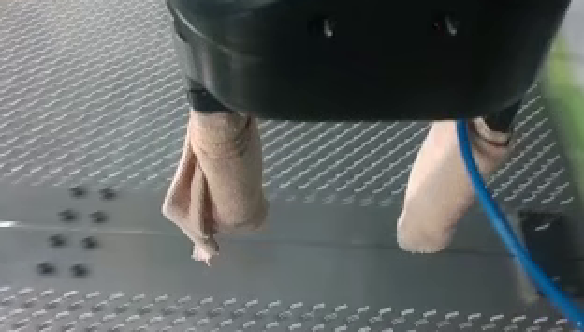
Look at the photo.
Q: Tell me how far into the scene pixel 579,259 sits, measured from the camera. (Unit: millimeters) Reply in plain English.
A: Looking through the camera, pixel 579,259 is about 548 mm away.
Q: Has pixel 575,207 got more than 300 mm of space between it and the camera? (yes/no)
A: yes
Q: Can you tell how far pixel 380,282 is from the camera? (Unit: millimeters) Reply in plain English.
A: Along the camera's viewing axis, pixel 380,282 is 525 mm out.
